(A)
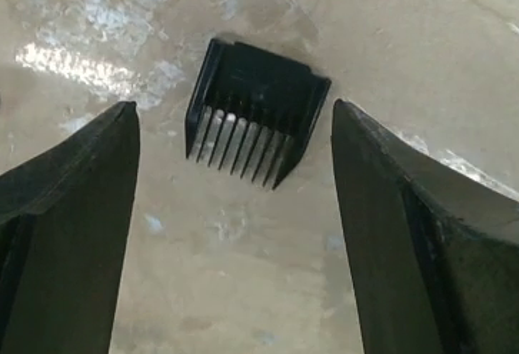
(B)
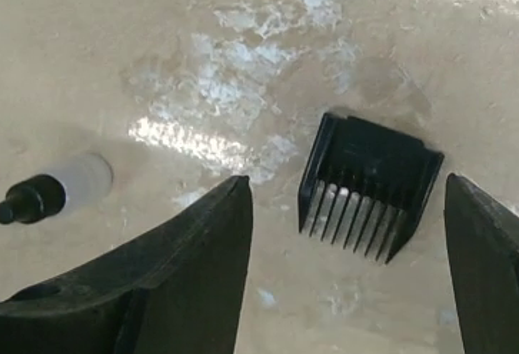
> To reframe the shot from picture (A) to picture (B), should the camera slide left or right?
Left
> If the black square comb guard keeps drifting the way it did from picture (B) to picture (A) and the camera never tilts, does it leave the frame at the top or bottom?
Top
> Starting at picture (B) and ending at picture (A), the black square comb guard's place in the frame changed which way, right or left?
Left
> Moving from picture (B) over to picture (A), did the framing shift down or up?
Down
